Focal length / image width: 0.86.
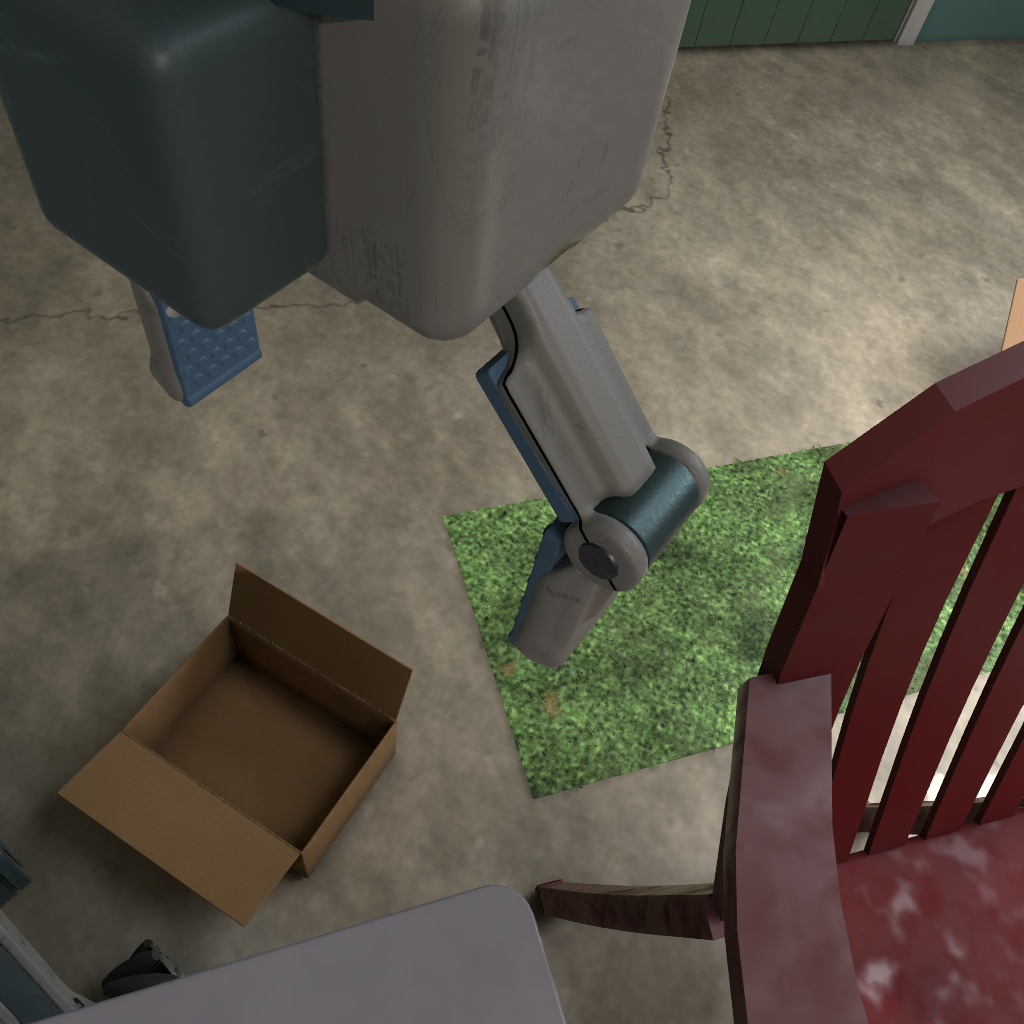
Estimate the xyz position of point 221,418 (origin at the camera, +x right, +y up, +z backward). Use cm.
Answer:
(-43.6, 14.0, -132.9)

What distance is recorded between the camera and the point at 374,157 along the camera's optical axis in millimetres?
100

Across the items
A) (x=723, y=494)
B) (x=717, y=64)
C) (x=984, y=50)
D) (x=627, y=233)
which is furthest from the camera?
(x=984, y=50)

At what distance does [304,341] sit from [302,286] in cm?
13.3

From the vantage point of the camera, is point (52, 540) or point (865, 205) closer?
point (52, 540)

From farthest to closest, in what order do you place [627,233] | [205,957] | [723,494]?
[627,233] → [723,494] → [205,957]

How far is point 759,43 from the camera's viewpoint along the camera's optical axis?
2211 mm

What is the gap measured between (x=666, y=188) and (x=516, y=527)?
3.043ft

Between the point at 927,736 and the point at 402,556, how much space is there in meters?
0.789

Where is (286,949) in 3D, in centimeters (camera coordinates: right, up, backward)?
(-10.6, -20.5, -41.5)

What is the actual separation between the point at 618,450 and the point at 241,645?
3.321ft

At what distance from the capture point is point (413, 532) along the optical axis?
125.4 centimetres

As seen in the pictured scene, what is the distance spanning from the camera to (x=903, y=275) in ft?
5.732

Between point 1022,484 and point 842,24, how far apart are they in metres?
2.257

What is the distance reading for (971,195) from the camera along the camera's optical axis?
1947 mm

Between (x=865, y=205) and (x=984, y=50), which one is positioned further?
(x=984, y=50)

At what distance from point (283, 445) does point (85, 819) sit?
1.862ft

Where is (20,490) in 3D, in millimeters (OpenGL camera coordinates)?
(-674, 29, -1214)

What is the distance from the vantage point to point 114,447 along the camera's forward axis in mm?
1275

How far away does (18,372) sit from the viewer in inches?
52.45

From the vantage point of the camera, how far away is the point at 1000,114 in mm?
2177

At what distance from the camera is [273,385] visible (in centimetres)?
138.0
